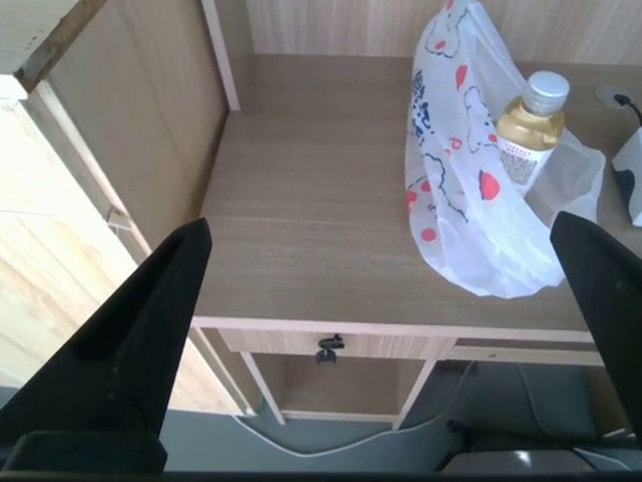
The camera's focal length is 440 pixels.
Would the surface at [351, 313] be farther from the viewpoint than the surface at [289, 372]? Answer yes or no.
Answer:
No
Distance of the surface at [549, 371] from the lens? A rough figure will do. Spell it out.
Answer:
Forty-five inches
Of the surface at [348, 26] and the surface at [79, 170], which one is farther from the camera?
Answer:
The surface at [348, 26]
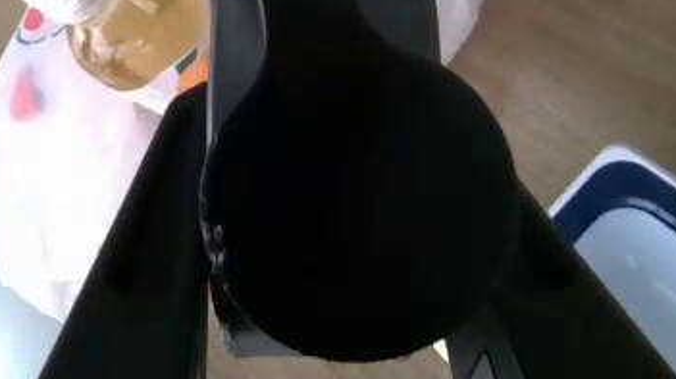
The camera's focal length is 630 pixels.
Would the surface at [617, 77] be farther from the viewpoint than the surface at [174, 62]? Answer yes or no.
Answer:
Yes
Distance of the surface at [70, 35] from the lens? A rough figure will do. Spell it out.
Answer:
Nine inches
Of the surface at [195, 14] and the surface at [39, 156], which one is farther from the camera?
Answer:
The surface at [39, 156]
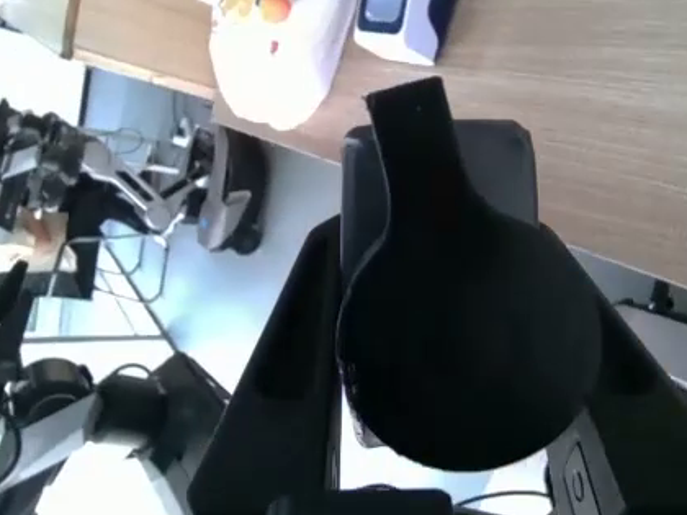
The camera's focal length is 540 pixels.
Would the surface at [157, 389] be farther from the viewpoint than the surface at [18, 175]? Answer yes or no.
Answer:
No
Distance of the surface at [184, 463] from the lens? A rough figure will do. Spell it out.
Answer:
Twenty-three inches
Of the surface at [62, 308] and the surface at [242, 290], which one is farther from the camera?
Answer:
The surface at [62, 308]
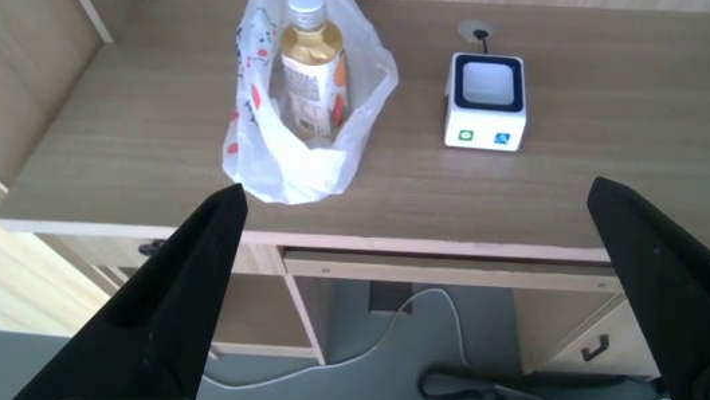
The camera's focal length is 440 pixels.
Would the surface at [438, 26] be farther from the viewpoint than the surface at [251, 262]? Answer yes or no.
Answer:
Yes
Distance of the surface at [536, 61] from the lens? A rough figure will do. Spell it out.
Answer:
Twenty-seven inches
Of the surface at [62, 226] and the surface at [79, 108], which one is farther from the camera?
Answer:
The surface at [79, 108]
